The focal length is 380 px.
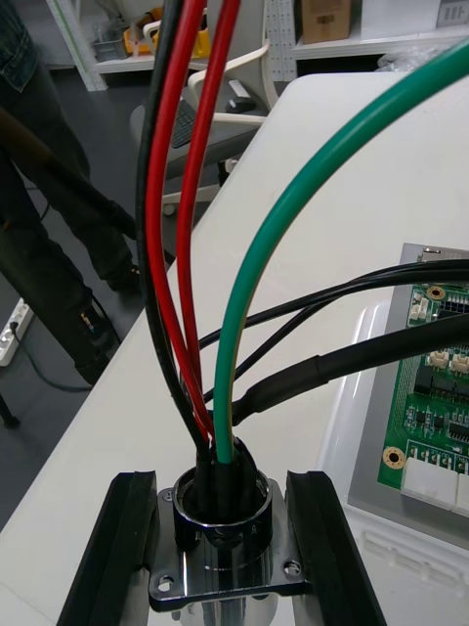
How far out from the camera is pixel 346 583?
70 millimetres

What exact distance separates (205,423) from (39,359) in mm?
1478

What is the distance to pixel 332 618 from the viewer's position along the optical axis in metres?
0.065

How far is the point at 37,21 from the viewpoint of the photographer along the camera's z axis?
2.689 metres

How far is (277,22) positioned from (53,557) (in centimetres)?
251.2

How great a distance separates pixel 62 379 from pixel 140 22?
234.8 cm

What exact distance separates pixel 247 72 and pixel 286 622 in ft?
3.867

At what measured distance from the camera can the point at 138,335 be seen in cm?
43.2

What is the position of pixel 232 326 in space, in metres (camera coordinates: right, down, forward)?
(0.000, 0.003, 0.079)

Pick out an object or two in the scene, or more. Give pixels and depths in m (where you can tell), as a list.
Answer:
- wire harness [327, 148]
- round metal socket [223, 533]: 0.088 m

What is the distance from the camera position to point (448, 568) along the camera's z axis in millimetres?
176

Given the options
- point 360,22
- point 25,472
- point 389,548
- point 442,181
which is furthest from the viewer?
point 360,22

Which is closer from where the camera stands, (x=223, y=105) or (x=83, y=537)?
(x=83, y=537)

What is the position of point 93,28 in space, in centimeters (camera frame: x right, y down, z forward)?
(-93.1, -191.2, 256.1)

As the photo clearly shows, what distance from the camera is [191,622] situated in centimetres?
9.0

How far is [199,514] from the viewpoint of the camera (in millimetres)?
92

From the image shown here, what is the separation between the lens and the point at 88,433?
1.210 feet

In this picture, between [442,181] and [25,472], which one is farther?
[25,472]
